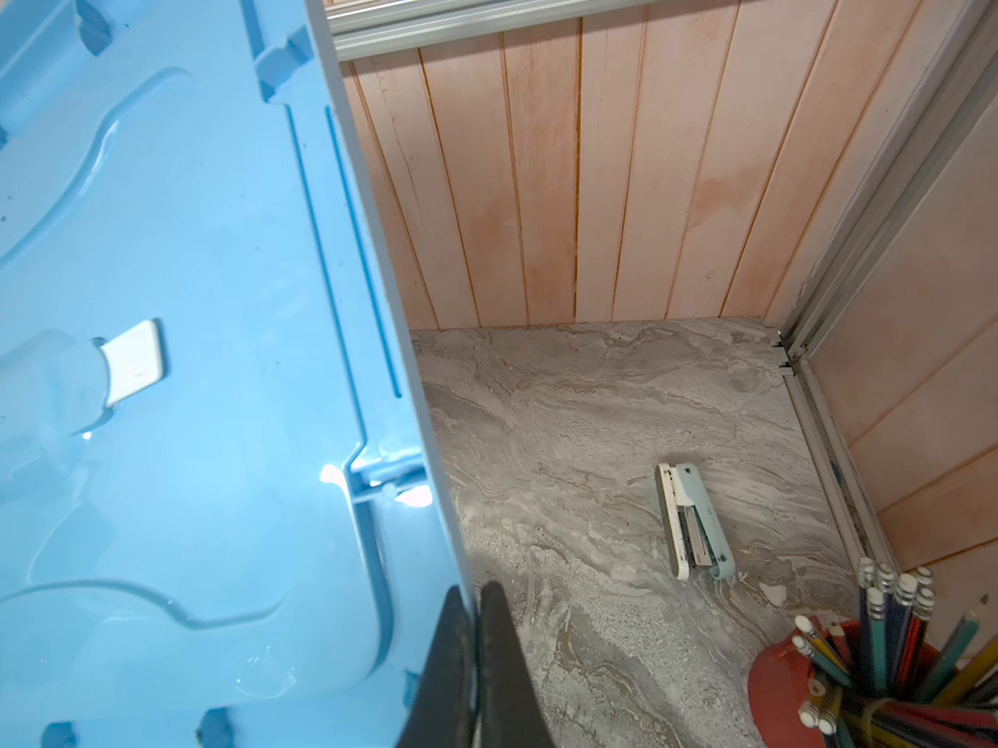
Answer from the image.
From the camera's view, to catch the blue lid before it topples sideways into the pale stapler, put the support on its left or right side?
Right
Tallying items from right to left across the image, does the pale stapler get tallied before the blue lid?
Yes
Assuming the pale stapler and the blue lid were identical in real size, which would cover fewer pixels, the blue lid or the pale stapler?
The pale stapler
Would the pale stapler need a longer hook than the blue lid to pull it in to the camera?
Yes
